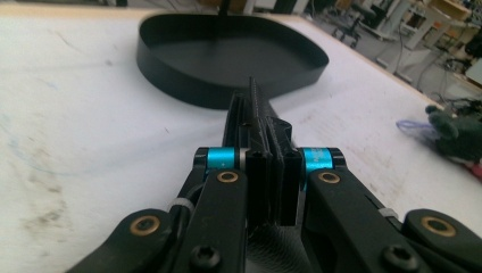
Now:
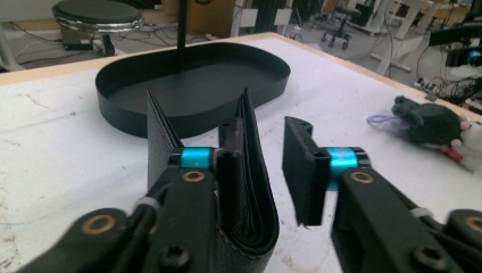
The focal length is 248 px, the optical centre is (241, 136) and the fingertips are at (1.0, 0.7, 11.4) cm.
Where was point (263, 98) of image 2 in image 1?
[298, 83]
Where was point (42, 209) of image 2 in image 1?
[86, 163]
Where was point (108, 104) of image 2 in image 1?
[150, 59]
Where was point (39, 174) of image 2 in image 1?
[79, 123]
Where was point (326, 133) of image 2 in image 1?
[361, 130]
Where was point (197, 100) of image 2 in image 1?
[235, 73]
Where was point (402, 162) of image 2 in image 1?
[431, 171]
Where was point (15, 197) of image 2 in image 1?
[56, 144]
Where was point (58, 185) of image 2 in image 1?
[100, 139]
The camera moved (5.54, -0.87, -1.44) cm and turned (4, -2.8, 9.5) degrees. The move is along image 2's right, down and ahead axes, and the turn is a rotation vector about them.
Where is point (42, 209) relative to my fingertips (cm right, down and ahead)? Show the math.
Match in image 1: (86, 163)
Lens distortion: small
Without the rotation = (86, 163) rotated by (-4, 2.8, -9.5) degrees = (108, 204)
Disparity in x = 108 - 42 = 66 px
Pixels from centre = 108 - 241 = -133 px
Depth = (focal length * move right - pixels from centre * move ahead) / disparity = (248 * 5.54 - (-133) * (-1.44)) / 66 = (1373.92 - 191.52) / 66 = 1182.4 / 66 = 17.9 cm
Right of the camera ~ -14.5 cm
Down from the camera ~ 5.4 cm
Offset = (right, down, depth) - fingertips = (-14.5, 5.4, 17.9) - (1.0, 0.7, 11.4) = (-15.5, 4.7, 6.5) cm
Between the fingers? no
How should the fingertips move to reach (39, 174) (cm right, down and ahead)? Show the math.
Match in image 1: (79, 123)
Lens distortion: small
Without the rotation = (79, 123) rotated by (-4, 2.8, -9.5) degrees = (97, 166)
Disparity in x = 97 - 39 = 58 px
Pixels from centre = 97 - 241 = -144 px
Depth = (focal length * move right - pixels from centre * move ahead) / disparity = (248 * 5.54 - (-144) * (-1.44)) / 58 = (1373.92 - 207.36) / 58 = 1166.56 / 58 = 20.1 cm
Right of the camera ~ -16.6 cm
Down from the camera ~ 3.1 cm
Offset = (right, down, depth) - fingertips = (-16.6, 3.1, 20.1) - (1.0, 0.7, 11.4) = (-17.6, 2.4, 8.7) cm
Between the fingers? no
